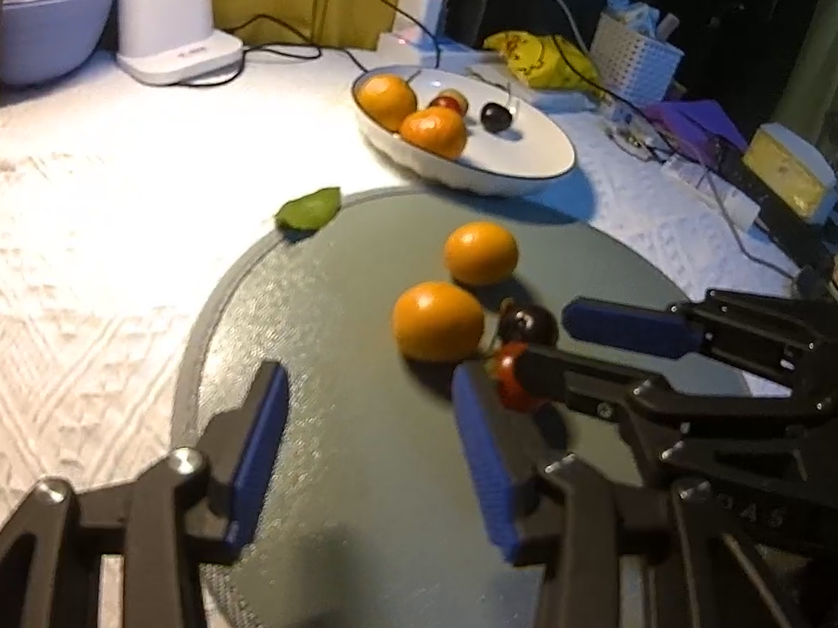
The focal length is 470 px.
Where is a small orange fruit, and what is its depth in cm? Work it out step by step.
Location: (436, 319)
Endpoints: (392, 321), (484, 321)
Size in pixels = 484 - 392 = 92 px
Real size: about 3.6 cm
Depth = focal length * real size / size in pixels = 470 * 3.6 / 92 = 18.4 cm
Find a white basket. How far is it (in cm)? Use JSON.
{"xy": [638, 68], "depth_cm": 48.4}
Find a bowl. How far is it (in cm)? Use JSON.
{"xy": [48, 34], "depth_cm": 25.9}
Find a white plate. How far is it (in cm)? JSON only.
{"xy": [516, 161], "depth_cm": 34.5}
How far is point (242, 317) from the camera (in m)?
0.188
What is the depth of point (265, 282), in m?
0.205
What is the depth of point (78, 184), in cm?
22.5
